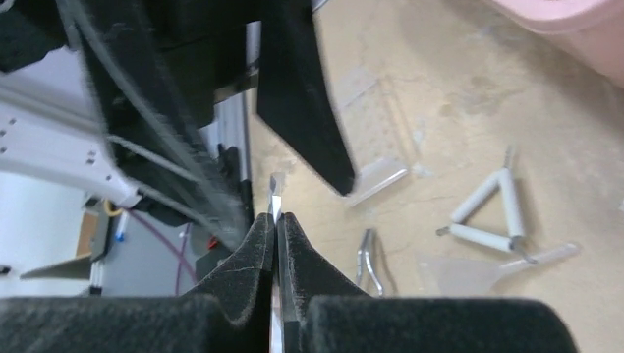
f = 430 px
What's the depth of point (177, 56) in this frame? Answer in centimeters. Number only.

18.3

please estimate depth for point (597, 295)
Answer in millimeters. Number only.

289

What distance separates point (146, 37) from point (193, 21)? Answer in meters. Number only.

0.035

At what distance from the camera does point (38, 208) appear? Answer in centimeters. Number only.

282.3

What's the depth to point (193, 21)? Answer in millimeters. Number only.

177

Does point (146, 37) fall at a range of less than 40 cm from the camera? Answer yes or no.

Yes.

